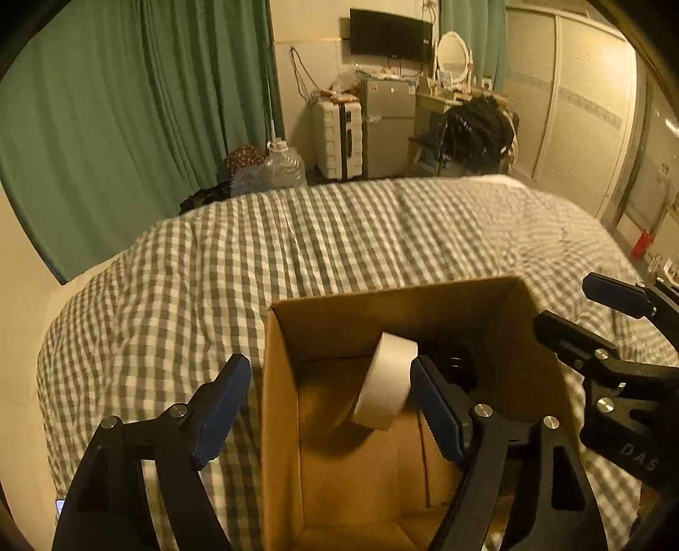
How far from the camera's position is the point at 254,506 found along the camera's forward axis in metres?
0.161

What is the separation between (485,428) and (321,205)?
388mm

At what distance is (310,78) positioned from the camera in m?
1.495

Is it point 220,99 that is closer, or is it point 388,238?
point 388,238

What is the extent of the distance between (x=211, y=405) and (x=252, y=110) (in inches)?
87.83

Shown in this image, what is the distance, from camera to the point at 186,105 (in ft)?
4.559

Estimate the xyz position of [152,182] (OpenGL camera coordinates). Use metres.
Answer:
(-1.076, 0.660, -1.236)

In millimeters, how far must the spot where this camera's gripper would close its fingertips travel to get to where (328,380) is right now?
128

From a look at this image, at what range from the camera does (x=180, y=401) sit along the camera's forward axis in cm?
18.3

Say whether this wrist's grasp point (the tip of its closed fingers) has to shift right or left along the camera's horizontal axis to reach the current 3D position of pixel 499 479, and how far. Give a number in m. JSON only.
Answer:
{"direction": "right", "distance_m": 0.046}

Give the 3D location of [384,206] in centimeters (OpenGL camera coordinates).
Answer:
(9.0, 13.7, -40.4)

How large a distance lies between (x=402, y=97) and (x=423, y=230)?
5.637 feet

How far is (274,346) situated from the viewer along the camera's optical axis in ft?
0.590

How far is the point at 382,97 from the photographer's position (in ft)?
4.634

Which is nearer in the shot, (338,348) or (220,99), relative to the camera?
(338,348)

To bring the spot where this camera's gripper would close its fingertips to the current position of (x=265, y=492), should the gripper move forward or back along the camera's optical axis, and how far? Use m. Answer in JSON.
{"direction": "back", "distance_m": 0.021}

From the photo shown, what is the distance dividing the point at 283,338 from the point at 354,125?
5.705 feet

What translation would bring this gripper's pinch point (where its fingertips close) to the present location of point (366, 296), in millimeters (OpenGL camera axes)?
(27, 30, -57)

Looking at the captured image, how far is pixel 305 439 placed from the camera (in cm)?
21.8

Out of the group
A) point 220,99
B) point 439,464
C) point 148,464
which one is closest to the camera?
point 148,464

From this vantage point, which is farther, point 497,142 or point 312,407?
point 497,142

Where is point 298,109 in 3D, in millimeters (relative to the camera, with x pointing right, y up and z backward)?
(-236, 1419, -1676)

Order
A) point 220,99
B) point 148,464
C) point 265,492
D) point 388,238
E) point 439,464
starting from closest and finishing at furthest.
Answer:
point 265,492 < point 148,464 < point 439,464 < point 388,238 < point 220,99

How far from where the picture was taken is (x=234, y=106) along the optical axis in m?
1.598

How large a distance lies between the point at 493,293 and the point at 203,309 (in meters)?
0.287

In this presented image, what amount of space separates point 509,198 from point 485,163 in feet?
2.894

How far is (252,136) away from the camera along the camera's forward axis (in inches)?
72.63
